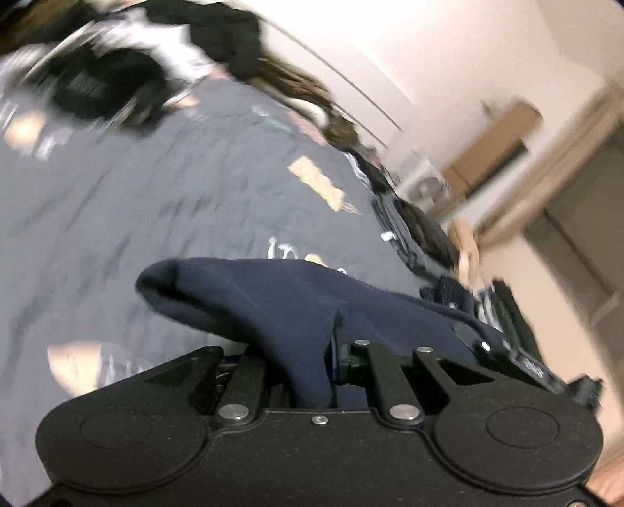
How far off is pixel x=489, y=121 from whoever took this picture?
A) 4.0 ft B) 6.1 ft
B) 6.1 ft
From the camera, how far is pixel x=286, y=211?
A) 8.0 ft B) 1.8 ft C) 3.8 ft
B) 1.8 ft
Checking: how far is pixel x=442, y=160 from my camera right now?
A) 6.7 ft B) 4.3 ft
A) 6.7 ft
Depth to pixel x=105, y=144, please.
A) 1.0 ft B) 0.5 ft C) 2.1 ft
A) 1.0 ft
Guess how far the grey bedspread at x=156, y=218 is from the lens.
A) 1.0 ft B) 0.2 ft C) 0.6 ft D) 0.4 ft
A) 1.0 ft
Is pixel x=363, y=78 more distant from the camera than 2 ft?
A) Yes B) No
A) Yes
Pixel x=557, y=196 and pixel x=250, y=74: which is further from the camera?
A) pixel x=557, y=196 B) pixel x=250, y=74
A) pixel x=557, y=196
